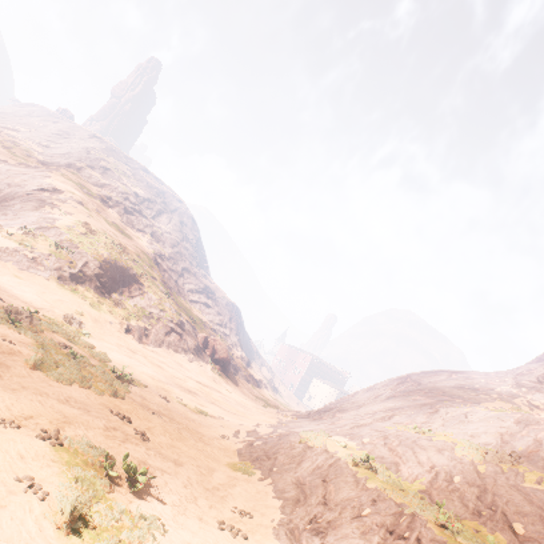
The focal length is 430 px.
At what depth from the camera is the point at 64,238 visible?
34161 millimetres

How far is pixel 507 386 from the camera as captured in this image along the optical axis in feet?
111

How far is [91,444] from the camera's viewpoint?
9741 millimetres

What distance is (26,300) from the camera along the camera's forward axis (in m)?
22.5

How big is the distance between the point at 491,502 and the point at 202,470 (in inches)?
343

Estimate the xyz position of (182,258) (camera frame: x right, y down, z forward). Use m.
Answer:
(-14.85, -2.34, 68.81)

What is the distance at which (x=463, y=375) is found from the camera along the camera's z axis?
3824 cm

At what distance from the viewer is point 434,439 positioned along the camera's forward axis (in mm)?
17736

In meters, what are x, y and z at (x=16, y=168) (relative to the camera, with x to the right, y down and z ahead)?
(-29.89, -12.07, 47.86)

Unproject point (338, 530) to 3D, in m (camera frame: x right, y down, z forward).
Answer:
(1.61, 6.45, 11.09)

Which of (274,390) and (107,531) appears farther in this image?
(274,390)

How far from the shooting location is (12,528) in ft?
19.5

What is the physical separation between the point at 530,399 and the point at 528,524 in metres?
21.1

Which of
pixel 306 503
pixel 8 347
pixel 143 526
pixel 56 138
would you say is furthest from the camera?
pixel 56 138

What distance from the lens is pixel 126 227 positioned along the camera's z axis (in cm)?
5759

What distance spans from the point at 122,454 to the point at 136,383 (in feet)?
29.7

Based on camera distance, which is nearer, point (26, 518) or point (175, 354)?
point (26, 518)

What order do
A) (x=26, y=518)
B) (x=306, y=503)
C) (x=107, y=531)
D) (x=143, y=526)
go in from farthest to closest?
(x=306, y=503) → (x=143, y=526) → (x=107, y=531) → (x=26, y=518)

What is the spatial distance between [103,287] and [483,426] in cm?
2720

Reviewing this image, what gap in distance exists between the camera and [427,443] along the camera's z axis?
17373mm

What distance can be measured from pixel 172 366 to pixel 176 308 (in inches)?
447

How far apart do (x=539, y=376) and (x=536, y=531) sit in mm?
29275

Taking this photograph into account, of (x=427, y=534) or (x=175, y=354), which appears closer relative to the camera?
(x=427, y=534)
